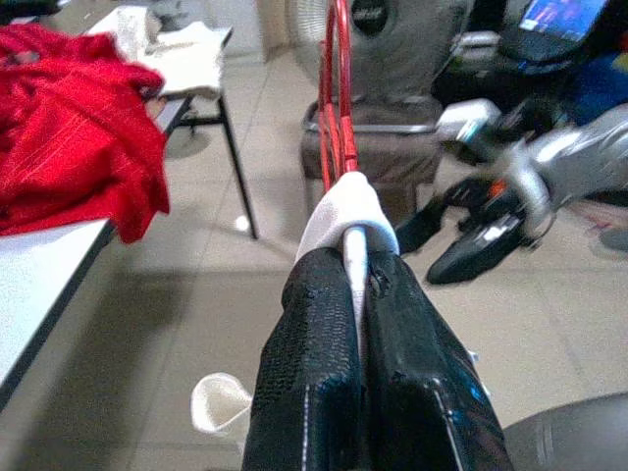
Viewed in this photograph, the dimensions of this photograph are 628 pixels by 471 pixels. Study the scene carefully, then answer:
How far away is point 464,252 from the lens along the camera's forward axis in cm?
25.5

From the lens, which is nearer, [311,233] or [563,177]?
[311,233]

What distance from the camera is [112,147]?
0.50 meters

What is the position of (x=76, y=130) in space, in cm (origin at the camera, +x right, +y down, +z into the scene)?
(-29.8, -12.9, 49.7)

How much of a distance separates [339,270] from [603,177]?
306mm

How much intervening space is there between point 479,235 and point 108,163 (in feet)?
1.45

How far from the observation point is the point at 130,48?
834 mm

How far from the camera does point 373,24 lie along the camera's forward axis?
3.281 ft

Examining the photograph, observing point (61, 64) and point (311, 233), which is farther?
point (61, 64)

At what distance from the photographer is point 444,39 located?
1056 millimetres

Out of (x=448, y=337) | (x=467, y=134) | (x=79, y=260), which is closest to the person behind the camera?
(x=448, y=337)

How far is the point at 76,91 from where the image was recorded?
0.52 meters

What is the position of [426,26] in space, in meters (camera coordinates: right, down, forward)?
(0.285, -0.529, 1.016)

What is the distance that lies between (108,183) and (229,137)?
2.456 ft

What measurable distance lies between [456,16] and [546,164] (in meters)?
0.88

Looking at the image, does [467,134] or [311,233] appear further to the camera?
[467,134]

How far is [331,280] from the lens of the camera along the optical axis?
74 mm

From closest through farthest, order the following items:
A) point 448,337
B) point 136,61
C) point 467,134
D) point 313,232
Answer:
1. point 448,337
2. point 313,232
3. point 467,134
4. point 136,61

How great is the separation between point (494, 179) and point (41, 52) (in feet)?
2.23

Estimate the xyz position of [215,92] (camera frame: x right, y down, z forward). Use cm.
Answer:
(-18.4, -26.1, 73.8)

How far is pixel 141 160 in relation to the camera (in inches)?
21.06

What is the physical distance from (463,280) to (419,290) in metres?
0.20

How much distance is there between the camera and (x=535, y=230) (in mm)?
277
